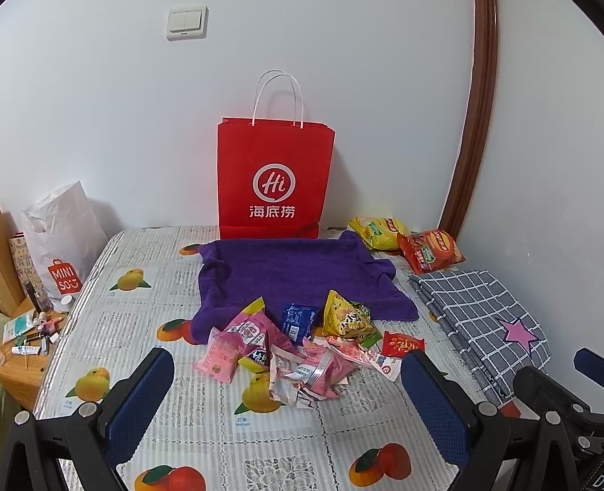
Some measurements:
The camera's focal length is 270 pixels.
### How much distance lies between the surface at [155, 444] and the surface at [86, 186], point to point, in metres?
0.636 m

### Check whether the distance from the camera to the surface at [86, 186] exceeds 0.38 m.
yep

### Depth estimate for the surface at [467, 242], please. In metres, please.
0.763 m

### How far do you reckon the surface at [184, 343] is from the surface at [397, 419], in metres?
0.322 m

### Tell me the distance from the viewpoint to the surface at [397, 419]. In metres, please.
0.290 m

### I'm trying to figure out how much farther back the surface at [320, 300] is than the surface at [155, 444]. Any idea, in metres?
0.260 m

